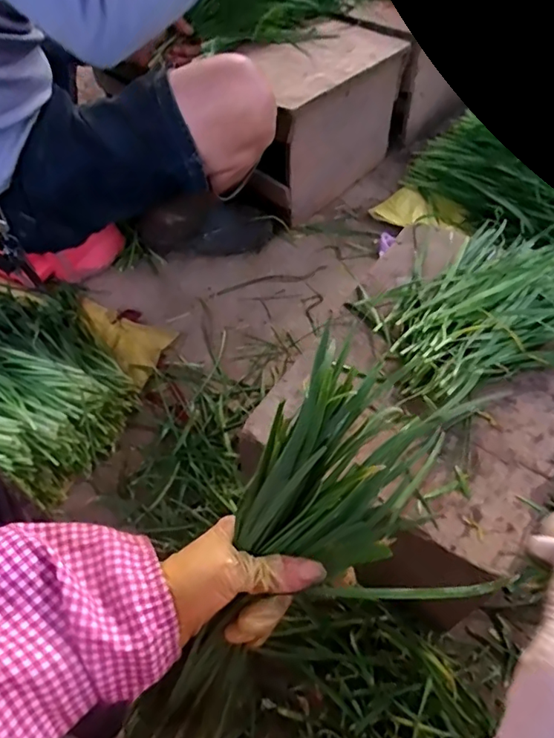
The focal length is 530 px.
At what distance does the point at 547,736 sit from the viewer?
23.2 centimetres

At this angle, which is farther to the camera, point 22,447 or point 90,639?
point 22,447

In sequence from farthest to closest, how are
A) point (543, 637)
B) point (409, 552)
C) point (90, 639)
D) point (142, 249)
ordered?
1. point (142, 249)
2. point (409, 552)
3. point (90, 639)
4. point (543, 637)

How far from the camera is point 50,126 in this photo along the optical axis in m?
0.73

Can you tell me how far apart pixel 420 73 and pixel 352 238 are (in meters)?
0.43

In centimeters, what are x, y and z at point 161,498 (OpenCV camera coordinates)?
(-15.7, 17.6, 71.6)

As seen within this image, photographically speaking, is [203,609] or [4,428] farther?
[4,428]

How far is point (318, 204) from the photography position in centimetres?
111.1

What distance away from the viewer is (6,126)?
72.2cm

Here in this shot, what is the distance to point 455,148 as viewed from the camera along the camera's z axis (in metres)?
1.13

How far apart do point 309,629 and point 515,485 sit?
285 millimetres

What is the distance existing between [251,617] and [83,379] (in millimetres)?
465

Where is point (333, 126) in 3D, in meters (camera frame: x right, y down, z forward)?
(0.109, -0.467, 1.015)

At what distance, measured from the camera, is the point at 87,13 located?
52.7 cm

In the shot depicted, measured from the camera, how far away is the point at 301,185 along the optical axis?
1.03m

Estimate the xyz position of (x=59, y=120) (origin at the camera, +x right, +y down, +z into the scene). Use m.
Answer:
(-0.297, -0.339, 0.721)

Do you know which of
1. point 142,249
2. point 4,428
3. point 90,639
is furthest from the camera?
point 142,249

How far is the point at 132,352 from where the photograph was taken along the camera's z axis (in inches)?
34.48

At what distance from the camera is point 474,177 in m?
1.06

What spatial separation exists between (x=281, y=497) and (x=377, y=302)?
0.39 meters

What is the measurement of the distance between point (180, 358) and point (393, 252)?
1.253 ft

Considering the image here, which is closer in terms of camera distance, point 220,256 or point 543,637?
point 543,637

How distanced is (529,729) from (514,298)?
1.599 feet
